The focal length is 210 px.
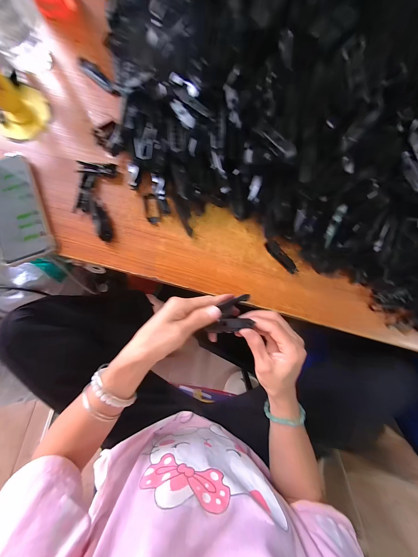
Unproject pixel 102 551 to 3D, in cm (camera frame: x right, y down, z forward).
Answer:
(-8.9, 22.7, 17.2)

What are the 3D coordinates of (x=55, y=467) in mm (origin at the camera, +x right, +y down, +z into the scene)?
(-168, 207, 227)

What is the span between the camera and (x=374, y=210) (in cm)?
28.7

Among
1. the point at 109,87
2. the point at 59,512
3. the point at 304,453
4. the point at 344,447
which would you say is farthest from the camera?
the point at 344,447

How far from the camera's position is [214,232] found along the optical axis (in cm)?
33.5

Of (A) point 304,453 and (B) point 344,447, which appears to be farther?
(B) point 344,447

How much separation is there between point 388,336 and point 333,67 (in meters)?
0.384

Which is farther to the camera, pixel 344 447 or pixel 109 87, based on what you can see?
pixel 344 447

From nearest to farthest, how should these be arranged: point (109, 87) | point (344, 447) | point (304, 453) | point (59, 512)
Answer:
point (59, 512)
point (304, 453)
point (109, 87)
point (344, 447)

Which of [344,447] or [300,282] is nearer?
[300,282]

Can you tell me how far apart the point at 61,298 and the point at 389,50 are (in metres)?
0.541

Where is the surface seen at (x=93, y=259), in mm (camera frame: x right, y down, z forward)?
(-180, -30, 324)

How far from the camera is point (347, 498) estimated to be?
616 mm

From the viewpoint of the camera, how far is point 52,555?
17.2cm

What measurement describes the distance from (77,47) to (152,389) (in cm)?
70.8

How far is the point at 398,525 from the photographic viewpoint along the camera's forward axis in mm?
617

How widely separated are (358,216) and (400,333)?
201 mm

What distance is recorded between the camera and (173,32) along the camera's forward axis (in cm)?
27.5

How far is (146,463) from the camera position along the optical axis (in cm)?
27.2

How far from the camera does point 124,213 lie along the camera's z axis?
0.339m

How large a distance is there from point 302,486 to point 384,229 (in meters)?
0.376

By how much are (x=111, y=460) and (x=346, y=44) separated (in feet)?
2.193

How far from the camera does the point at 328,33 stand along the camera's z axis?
24.5cm
